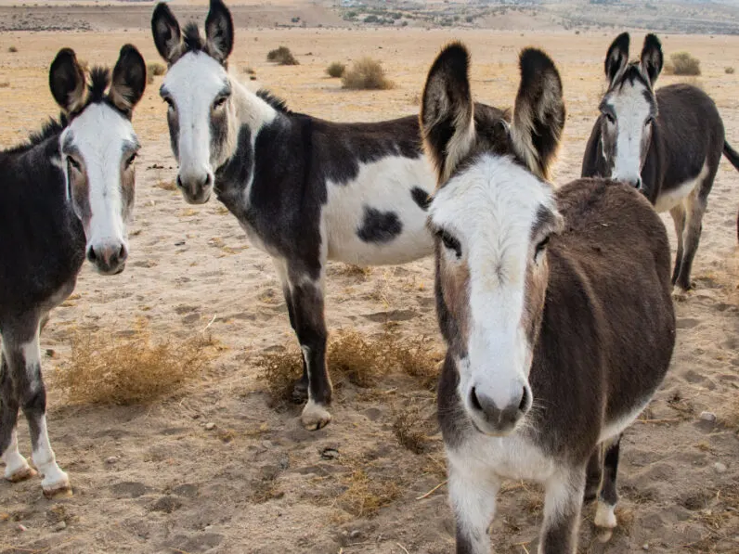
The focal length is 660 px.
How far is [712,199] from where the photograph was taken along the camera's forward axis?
9707mm

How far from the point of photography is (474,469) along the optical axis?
2.73 metres

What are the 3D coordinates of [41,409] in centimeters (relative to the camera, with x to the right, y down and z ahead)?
(-209, 84, 422)

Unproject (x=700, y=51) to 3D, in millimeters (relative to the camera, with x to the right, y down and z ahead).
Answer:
(19888, -13555, 39583)

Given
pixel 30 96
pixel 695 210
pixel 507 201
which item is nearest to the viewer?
pixel 507 201

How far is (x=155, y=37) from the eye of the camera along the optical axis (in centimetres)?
484

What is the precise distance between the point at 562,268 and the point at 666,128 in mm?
4712

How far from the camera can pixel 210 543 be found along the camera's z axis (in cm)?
385

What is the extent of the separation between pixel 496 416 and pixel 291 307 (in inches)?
144

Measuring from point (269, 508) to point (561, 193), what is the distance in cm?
266

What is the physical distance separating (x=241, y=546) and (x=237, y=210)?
7.90ft

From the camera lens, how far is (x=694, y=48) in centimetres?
4254

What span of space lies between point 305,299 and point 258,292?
7.17ft

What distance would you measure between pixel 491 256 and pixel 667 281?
2041 mm

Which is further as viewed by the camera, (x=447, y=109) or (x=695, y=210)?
(x=695, y=210)

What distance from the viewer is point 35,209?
4.15 meters

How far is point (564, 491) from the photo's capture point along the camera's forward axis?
269cm

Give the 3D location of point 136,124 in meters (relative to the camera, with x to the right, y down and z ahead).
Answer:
(-5.02, -3.29, 14.33)

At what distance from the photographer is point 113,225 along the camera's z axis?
12.6 ft

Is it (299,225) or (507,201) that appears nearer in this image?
(507,201)

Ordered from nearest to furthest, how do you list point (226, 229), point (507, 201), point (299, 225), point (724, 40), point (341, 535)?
point (507, 201), point (341, 535), point (299, 225), point (226, 229), point (724, 40)

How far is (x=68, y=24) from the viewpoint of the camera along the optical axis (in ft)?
184

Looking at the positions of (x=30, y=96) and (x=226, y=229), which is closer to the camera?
(x=226, y=229)
